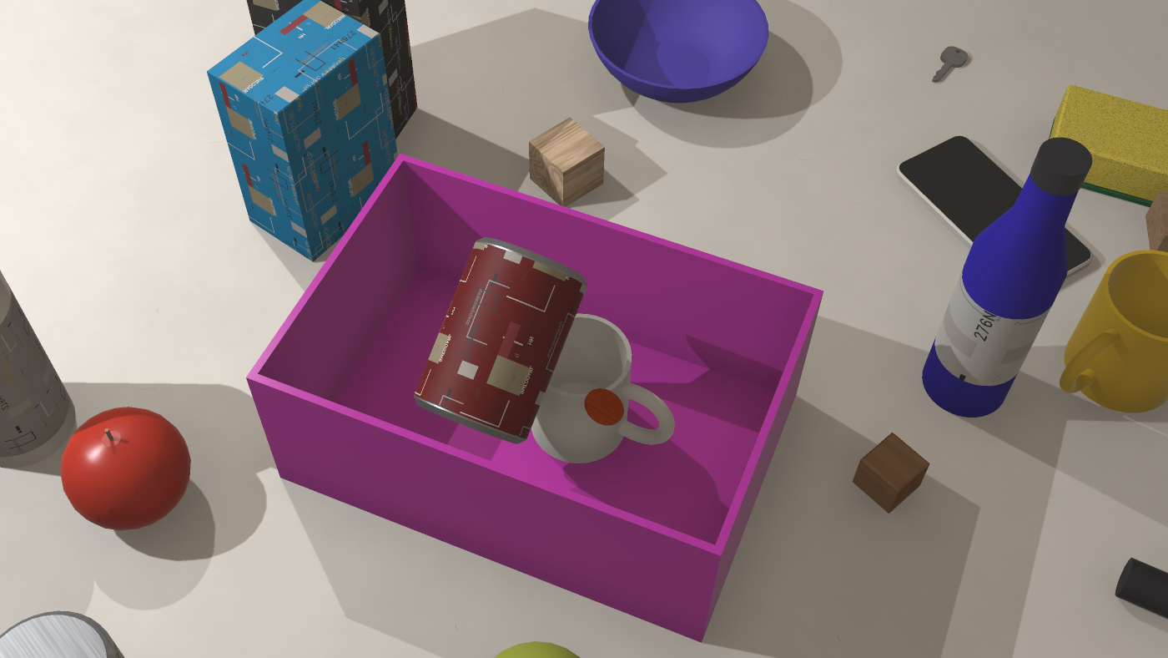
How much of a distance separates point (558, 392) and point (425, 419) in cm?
12.6

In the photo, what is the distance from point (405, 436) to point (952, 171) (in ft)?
1.713

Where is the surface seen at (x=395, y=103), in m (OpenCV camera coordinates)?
(-0.150, -0.179, 1.042)

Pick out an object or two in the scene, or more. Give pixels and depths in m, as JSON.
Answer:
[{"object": "coin", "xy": [604, 407], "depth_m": 0.814}, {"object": "cube", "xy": [566, 162], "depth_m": 0.997}]

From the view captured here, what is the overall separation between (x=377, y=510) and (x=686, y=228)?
33.1cm

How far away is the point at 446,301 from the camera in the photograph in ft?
3.168

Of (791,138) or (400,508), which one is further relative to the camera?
(791,138)

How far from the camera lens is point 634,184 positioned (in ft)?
3.414

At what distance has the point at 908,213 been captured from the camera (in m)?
1.028

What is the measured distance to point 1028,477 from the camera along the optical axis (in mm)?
889

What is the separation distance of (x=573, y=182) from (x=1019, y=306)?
0.355 meters

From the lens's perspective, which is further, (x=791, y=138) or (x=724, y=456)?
(x=791, y=138)

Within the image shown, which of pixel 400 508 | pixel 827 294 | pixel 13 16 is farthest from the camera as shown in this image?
pixel 13 16

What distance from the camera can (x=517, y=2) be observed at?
45.96 inches

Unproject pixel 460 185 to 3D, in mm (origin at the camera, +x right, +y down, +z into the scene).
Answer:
(-83, -97, 885)

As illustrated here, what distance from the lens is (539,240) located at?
0.897 m

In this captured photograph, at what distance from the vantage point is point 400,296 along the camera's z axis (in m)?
0.966

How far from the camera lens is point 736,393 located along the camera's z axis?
92.2 cm
